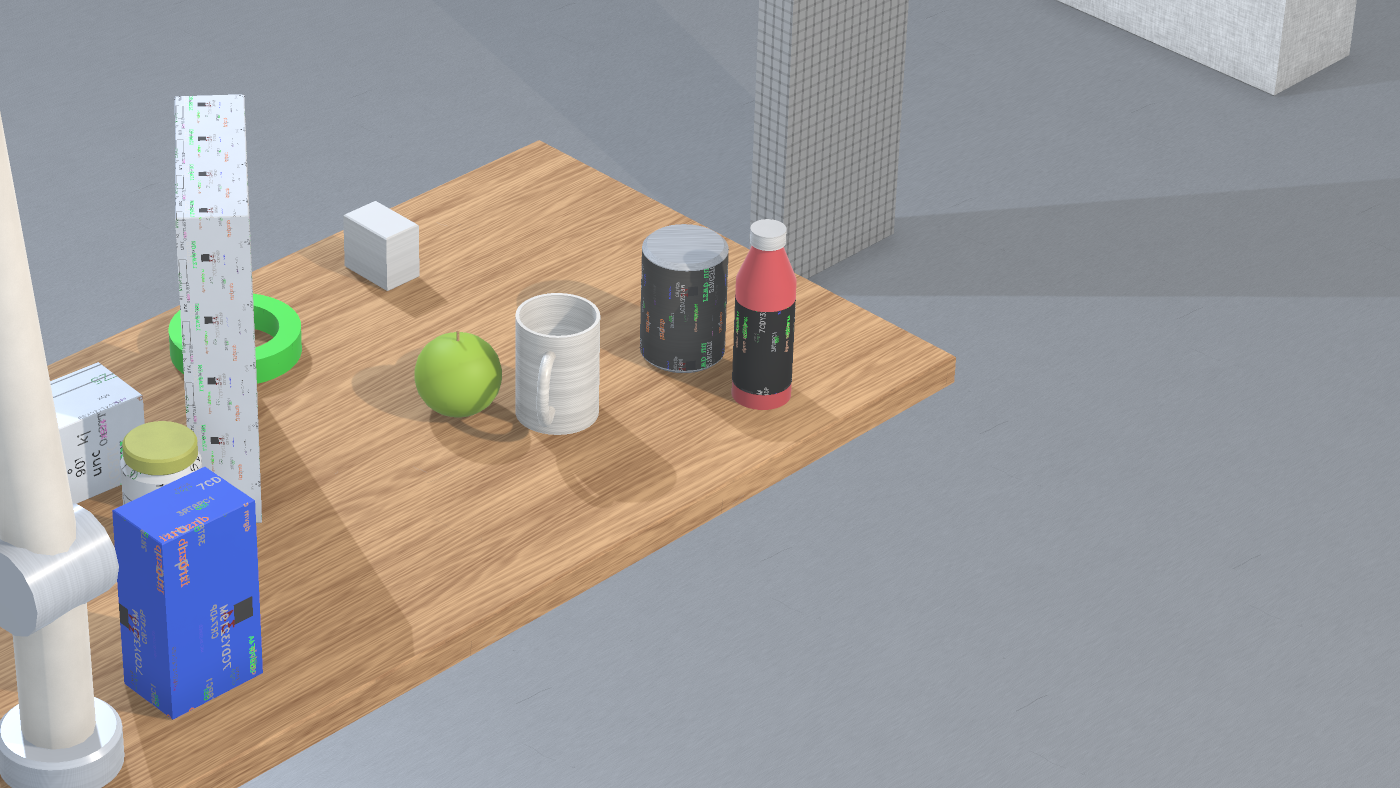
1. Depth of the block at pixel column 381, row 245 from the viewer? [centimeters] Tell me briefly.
332 centimetres.
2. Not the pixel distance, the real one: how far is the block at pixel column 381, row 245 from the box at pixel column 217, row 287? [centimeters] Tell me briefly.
Just about 42 centimetres.
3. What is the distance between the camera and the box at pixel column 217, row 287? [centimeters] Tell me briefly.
291 centimetres from the camera.
